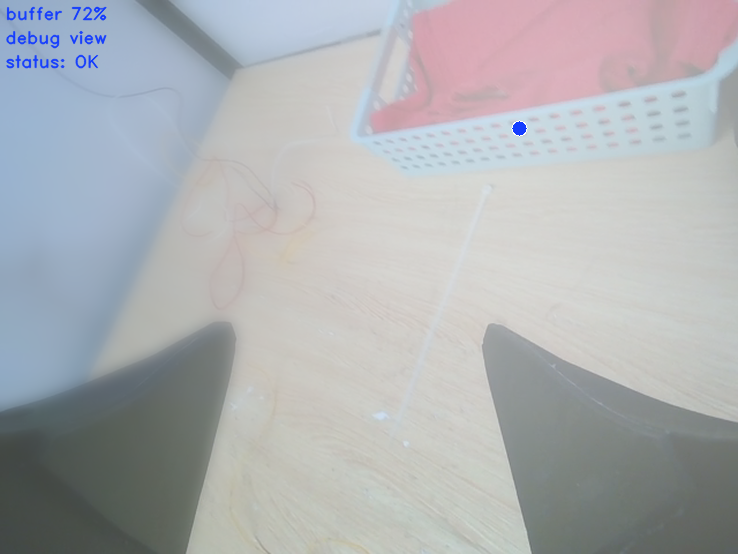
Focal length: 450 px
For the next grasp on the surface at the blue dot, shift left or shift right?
right
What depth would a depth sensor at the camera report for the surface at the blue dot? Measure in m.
0.342
